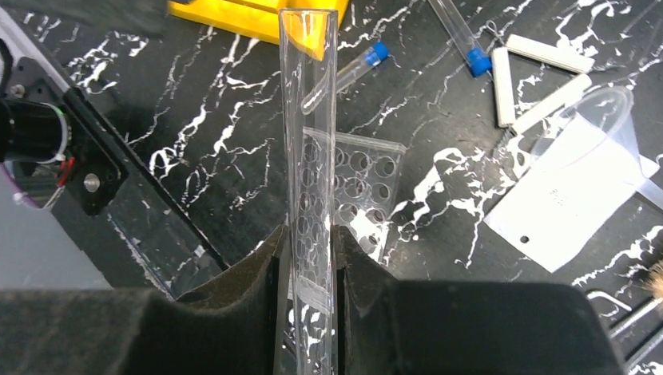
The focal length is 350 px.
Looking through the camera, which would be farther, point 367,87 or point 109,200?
point 109,200

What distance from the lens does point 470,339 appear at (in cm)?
3.0

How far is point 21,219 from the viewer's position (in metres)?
0.41

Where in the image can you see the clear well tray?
(354, 180)

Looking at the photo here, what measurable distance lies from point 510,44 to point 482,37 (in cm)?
2.1

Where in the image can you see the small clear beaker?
(598, 116)

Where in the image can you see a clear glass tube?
[309,116]

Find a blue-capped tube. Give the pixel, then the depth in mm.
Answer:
(354,67), 278 mm

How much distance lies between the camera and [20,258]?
1.360ft

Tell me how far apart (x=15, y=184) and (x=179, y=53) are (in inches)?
10.95

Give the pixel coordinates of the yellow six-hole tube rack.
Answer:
(246, 13)

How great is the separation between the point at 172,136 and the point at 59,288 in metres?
0.24

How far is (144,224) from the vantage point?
35.6cm

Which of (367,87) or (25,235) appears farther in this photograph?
(25,235)

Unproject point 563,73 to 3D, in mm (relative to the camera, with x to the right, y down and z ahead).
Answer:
(159, -79, 237)

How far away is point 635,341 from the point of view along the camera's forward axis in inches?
9.04

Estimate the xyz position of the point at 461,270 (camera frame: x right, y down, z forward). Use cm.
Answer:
(9.9, 6.3, 26.2)

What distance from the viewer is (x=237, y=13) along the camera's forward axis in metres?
0.29

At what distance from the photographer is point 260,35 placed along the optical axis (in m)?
0.29

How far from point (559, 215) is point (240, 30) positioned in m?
0.29

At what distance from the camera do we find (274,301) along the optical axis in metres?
0.09

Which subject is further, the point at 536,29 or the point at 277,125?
the point at 277,125
